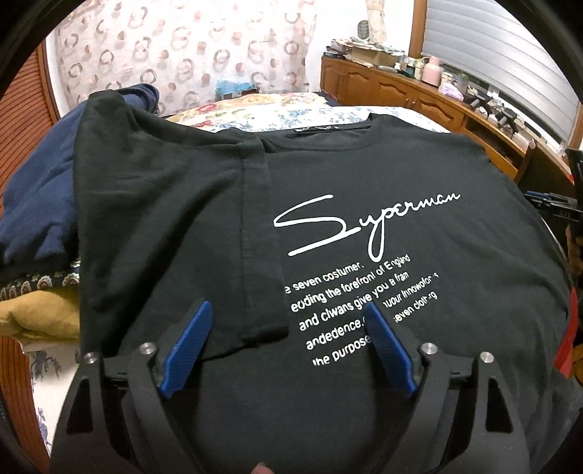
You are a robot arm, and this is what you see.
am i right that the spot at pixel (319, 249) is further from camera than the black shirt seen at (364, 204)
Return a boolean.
False
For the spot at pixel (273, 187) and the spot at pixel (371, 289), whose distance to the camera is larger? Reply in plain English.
Looks like the spot at pixel (273, 187).
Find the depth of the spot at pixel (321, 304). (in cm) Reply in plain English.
About 11.6 cm.
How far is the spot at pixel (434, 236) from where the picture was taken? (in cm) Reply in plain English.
15.2 cm.
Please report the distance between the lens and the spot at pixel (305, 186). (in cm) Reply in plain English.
That's 18.2 cm.
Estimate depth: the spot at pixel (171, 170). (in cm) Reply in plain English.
Looks like 15.7 cm.
